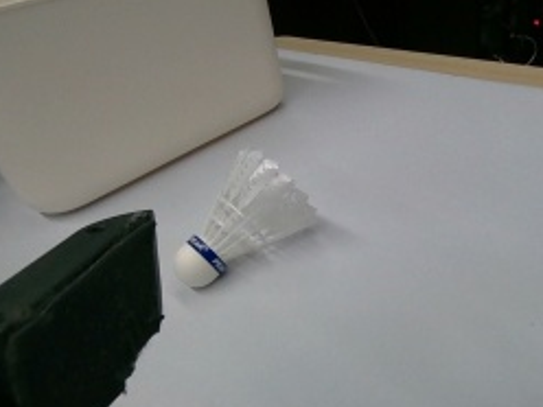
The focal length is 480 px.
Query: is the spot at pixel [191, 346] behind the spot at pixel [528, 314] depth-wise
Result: yes
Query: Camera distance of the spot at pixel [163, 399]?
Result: 22.4 cm
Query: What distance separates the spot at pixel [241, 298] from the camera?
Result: 26.3 cm
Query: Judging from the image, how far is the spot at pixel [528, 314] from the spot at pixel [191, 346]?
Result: 16.2 cm
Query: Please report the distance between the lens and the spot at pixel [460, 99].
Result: 39.3 cm
